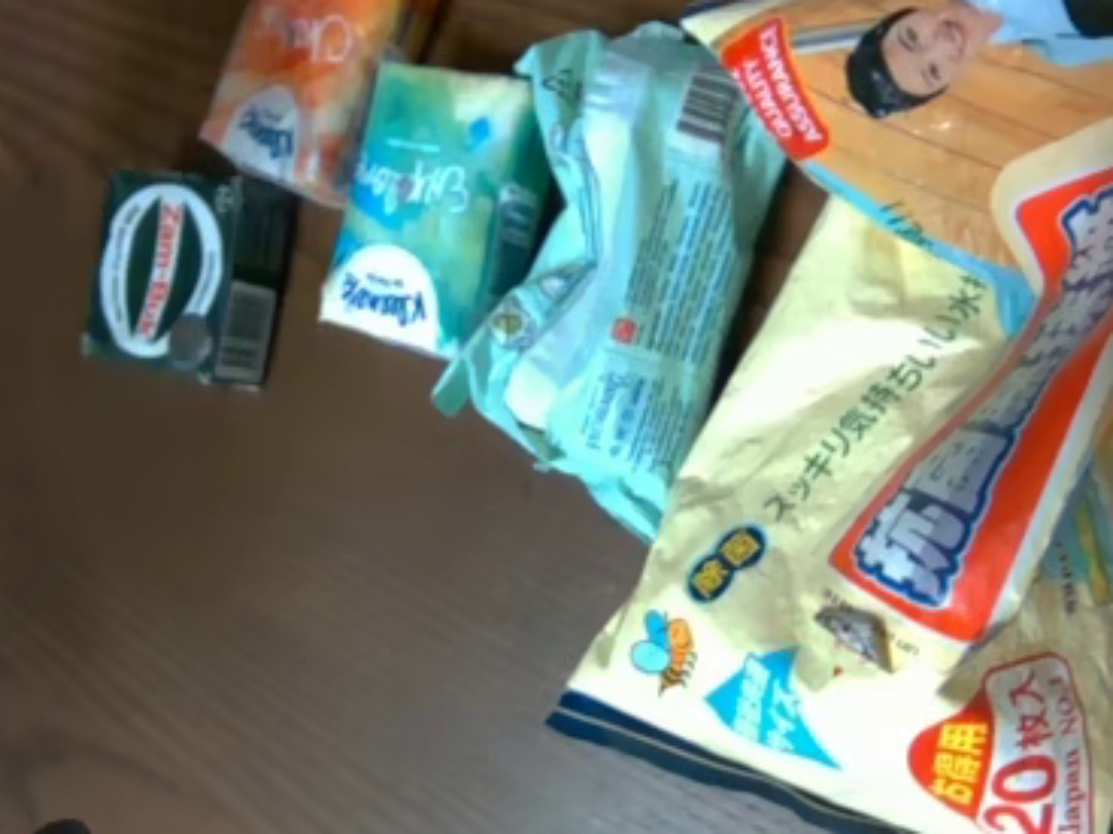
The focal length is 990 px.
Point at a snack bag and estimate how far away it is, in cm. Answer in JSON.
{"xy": [326, 19], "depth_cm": 27.2}
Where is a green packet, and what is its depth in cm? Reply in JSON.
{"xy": [198, 244], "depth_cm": 30.3}
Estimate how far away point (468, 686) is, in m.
0.28
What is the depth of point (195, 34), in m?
0.34
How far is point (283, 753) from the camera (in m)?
0.32
